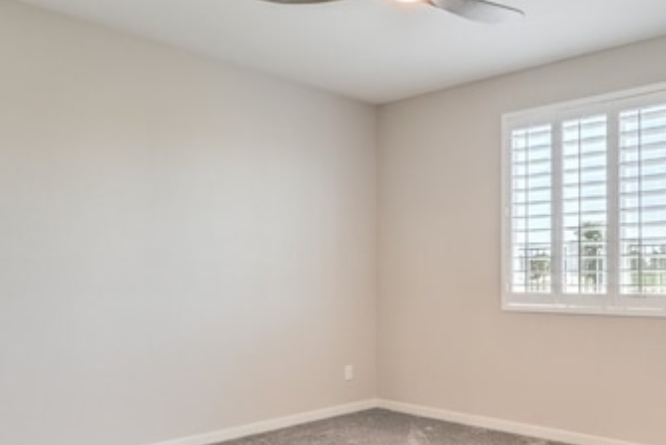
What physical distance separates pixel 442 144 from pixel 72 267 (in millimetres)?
2755

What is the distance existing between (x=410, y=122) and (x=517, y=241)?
56.8 inches

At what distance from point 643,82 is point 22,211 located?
3652 millimetres

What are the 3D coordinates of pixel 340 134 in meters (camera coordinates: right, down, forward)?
(0.09, -0.71, 5.45)

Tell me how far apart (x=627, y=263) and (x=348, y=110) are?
2.62 metres

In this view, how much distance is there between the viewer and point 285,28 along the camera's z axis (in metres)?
4.05

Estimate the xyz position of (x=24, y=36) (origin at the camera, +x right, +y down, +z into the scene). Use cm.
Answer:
(-162, -98, 391)

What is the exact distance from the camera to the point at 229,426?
455 cm

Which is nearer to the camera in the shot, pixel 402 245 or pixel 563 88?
pixel 563 88

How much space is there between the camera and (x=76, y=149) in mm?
4047

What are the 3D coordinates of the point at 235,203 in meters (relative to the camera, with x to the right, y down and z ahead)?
(-0.65, -0.12, 4.74)

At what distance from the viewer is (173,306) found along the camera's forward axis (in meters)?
4.37

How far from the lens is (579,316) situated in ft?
13.7

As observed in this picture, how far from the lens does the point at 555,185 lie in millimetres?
4339

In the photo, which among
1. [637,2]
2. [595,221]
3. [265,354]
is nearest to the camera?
[637,2]

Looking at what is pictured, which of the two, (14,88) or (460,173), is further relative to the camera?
(460,173)

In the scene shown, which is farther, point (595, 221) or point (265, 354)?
point (265, 354)

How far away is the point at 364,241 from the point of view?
18.2 ft

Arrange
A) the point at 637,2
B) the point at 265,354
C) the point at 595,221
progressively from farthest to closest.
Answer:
1. the point at 265,354
2. the point at 595,221
3. the point at 637,2

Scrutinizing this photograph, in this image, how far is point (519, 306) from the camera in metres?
4.51

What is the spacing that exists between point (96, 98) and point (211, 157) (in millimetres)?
799

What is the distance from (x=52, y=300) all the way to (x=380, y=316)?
101 inches

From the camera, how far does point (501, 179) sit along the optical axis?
4704 millimetres
